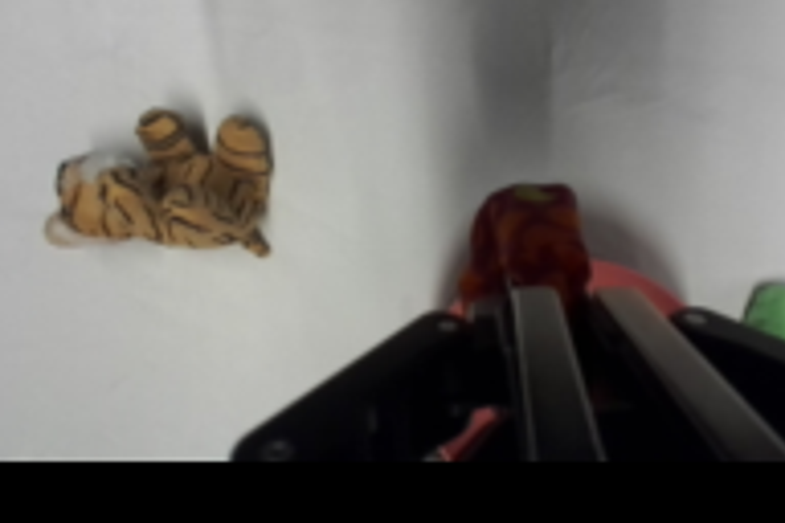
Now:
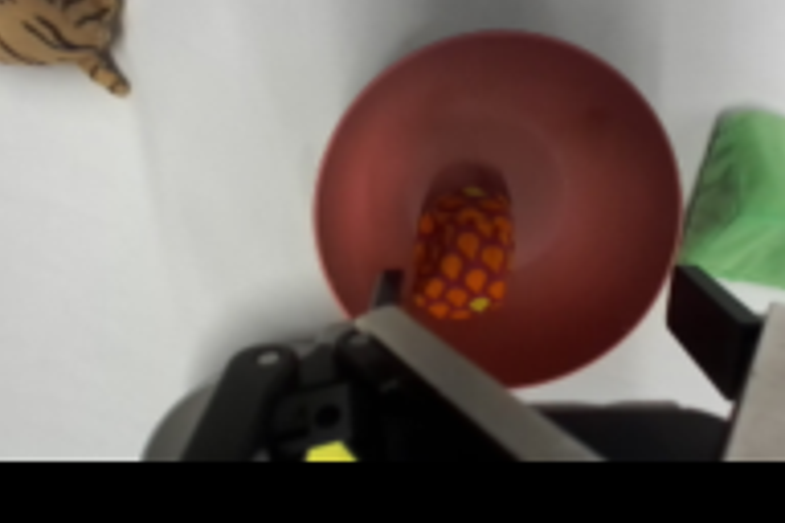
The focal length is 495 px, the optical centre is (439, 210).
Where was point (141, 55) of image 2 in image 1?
[280, 227]
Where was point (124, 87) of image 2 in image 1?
[268, 252]
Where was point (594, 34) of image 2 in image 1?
[647, 220]
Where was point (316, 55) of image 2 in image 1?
[417, 230]
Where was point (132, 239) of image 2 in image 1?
[268, 360]
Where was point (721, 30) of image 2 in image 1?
[757, 219]
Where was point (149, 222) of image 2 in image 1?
[281, 348]
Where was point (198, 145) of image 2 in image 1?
[321, 294]
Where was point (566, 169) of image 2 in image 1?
hidden
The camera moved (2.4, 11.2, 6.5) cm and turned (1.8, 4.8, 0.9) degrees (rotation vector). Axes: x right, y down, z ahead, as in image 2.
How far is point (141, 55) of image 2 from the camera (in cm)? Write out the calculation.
Same point in image 1: (280, 227)
Lens distortion: small
Corrected for the turn = (280, 227) rotated by (-1.8, -4.8, -0.9) degrees = (233, 246)
Disparity in y = 246 − 55 = 191 px
Pixels from centre = 246 − 210 = 36 px
Depth = (focal length × move down − pixels from centre × move ahead) ÷ disparity = (495 × 11.2 − 36 × 6.5) ÷ 191 = (5544 − 234) ÷ 191 = 5310 ÷ 191 = 27.8 cm
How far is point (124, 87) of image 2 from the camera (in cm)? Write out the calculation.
Same point in image 1: (268, 252)
Lens distortion: small
Corrected for the turn = (268, 252) rotated by (-1.8, -4.8, -0.9) degrees = (220, 273)
Disparity in y = 273 − 87 = 186 px
Pixels from centre = 273 − 210 = 63 px
Depth = (focal length × move down − pixels from centre × move ahead) ÷ disparity = (495 × 11.2 − 63 × 6.5) ÷ 186 = (5544 − 409.5) ÷ 186 = 5134.5 ÷ 186 = 27.6 cm
